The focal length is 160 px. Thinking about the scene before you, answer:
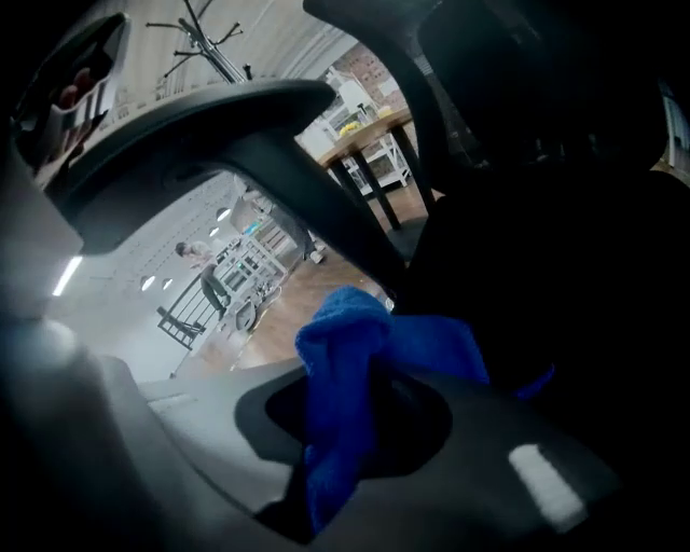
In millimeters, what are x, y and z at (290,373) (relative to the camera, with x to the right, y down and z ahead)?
(-28, 50, 72)

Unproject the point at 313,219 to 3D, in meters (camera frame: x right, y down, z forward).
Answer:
(-0.030, -0.048, 0.139)

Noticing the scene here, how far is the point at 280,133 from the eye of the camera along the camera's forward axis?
10.0 cm

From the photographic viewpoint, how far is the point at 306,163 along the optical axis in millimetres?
118

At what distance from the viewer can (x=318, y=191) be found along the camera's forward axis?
130mm

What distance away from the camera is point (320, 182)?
129mm

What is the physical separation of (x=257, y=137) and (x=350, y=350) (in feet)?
0.533

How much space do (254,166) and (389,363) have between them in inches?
6.43

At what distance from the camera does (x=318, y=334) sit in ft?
0.274

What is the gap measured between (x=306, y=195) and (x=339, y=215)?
0.035 meters

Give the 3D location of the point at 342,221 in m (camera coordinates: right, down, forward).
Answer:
(-0.005, -0.050, 0.151)

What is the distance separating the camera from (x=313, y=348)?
0.080m

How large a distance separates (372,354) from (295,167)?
0.482 ft

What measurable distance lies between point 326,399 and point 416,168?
992 mm

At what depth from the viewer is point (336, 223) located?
0.491ft

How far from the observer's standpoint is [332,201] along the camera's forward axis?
0.457 feet

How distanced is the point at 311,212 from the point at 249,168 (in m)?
0.061

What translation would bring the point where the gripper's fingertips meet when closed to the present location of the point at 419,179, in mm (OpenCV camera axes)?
(400, -563, 663)

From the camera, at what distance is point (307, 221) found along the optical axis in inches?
5.45
